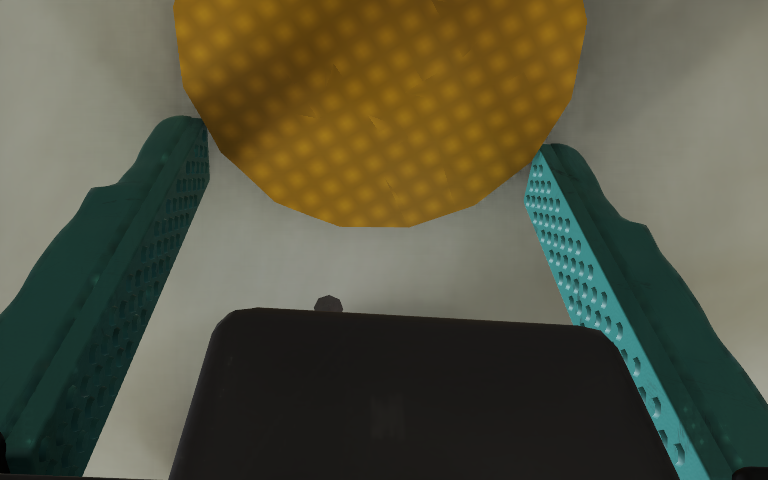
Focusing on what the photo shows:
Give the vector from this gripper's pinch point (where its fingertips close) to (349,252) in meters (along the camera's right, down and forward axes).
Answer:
(-0.007, 0.023, 0.026)

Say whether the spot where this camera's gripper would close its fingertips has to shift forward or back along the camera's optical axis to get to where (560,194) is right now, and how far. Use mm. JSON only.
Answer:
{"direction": "back", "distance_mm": 23}

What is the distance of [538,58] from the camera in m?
0.149

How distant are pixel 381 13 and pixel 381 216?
0.164ft

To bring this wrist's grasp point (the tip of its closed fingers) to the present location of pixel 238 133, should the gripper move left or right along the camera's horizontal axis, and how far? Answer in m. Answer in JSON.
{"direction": "left", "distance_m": 0.031}

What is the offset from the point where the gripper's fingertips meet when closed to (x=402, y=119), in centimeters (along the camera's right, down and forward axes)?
(0.7, -0.8, -1.2)

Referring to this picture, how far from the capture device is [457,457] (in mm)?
40

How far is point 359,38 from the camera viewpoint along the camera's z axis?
0.145 meters

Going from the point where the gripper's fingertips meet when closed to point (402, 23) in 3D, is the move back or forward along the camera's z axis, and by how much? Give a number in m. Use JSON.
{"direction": "back", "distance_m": 0.024}

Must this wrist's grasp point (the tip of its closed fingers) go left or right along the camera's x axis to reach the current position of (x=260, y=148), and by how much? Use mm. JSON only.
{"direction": "left", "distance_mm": 26}

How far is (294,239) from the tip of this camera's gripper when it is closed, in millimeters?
38

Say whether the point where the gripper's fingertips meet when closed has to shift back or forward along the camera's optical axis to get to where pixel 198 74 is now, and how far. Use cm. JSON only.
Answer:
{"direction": "back", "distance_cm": 1.9}

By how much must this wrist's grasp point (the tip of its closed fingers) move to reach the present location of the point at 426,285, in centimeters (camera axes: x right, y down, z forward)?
(1.6, 3.3, 3.3)

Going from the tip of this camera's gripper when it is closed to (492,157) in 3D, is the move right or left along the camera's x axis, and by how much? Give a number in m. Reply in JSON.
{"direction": "right", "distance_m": 0.029}

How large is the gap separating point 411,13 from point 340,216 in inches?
2.06

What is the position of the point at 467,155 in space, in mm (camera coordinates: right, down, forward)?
(20, -20, 161)

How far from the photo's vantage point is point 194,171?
14.8cm

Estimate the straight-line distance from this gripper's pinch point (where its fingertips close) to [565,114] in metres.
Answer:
0.052

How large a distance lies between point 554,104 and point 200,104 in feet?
0.267

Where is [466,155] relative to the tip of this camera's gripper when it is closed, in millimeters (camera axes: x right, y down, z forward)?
(23, -1, -6)
